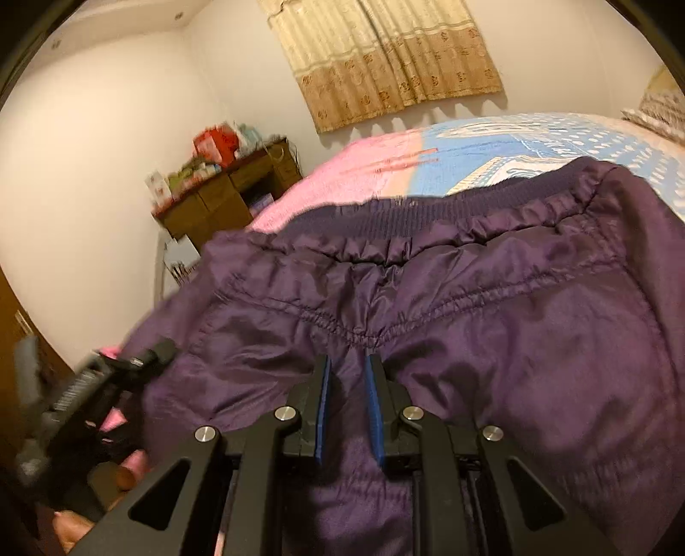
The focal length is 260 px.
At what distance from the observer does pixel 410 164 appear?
49.9cm

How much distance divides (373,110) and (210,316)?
198.3cm

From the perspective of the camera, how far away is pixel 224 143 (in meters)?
1.709

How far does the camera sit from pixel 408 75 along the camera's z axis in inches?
51.19

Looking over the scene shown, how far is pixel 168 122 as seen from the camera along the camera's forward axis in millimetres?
1404

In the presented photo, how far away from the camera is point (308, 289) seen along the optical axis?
161 mm

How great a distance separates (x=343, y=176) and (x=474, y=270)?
56.1 cm

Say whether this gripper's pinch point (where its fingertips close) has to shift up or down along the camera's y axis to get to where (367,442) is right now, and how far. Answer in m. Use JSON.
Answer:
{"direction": "down", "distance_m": 0.020}

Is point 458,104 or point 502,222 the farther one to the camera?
point 458,104

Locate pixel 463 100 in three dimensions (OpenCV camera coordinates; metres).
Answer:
(0.841, -1.383, 1.346)

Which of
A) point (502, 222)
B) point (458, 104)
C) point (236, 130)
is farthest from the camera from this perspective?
point (236, 130)

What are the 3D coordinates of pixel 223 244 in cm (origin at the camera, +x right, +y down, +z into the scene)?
(-11.4, -4.7, 22.3)

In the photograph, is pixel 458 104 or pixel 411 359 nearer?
pixel 411 359

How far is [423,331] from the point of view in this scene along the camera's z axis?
4.71 inches

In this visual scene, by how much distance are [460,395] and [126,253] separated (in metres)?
1.901

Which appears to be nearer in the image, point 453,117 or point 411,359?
point 411,359

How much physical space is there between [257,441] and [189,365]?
0.116 meters

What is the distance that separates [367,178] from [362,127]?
64.38 inches

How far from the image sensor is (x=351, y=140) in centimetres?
184.7

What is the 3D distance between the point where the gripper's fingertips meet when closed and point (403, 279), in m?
0.059

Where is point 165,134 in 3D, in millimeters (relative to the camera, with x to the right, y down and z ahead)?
(-1412, -1255, 1404)

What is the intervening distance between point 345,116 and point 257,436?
2131mm

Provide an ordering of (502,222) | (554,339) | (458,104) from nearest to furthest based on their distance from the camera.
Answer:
1. (554,339)
2. (502,222)
3. (458,104)

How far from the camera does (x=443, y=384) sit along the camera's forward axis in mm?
102

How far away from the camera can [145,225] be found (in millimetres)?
1376

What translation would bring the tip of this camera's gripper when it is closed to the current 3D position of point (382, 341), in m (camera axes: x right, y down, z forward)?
(0.017, -0.013, 0.002)

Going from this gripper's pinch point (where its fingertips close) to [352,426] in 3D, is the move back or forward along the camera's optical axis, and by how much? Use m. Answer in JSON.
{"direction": "back", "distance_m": 0.032}
